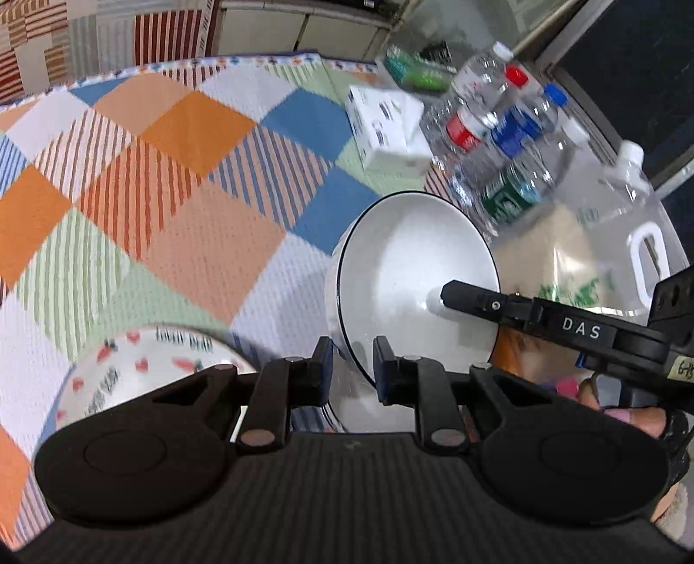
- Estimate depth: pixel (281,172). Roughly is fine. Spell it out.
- Fifteen inches
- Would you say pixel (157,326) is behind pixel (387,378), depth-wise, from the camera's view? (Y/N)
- Y
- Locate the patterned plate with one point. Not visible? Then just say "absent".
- (142,364)
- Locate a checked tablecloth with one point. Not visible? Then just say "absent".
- (194,182)
